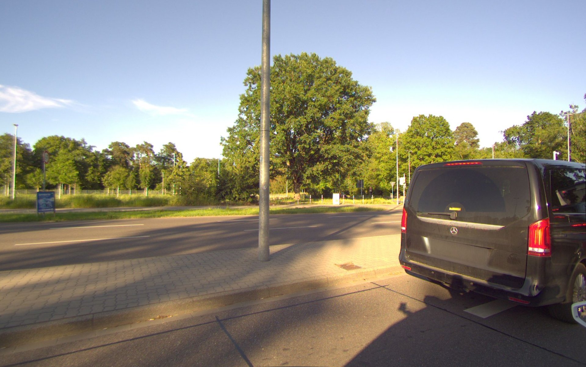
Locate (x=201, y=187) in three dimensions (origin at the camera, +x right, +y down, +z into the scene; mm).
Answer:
(-8411, 176, 27005)

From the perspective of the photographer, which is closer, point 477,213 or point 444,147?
point 477,213

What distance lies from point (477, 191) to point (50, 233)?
10.8 metres

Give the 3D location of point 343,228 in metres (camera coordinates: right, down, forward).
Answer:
(1.68, 1.42, 10.52)

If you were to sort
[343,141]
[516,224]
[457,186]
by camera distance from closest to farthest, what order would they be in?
[516,224]
[457,186]
[343,141]

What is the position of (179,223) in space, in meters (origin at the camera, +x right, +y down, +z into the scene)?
(-4.37, 1.37, 11.37)

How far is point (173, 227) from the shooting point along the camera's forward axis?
10.2m

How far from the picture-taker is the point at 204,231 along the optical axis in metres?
9.37

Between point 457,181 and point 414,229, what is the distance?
0.84 m

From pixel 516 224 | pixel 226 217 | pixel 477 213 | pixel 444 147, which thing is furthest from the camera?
pixel 444 147

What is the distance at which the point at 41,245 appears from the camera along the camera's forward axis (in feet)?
23.1

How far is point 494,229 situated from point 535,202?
0.47 meters

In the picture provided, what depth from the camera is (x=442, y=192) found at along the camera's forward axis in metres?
3.78

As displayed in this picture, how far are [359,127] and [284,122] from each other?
10.4m

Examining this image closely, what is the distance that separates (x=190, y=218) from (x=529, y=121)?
9200 centimetres

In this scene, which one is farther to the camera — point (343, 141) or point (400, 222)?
point (343, 141)

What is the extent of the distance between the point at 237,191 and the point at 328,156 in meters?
18.2

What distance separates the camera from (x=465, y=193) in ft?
11.7

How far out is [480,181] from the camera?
3.47m

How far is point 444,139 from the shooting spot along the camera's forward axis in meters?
74.0

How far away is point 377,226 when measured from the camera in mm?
11073

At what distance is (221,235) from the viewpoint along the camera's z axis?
28.4ft

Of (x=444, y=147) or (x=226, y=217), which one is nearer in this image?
(x=226, y=217)
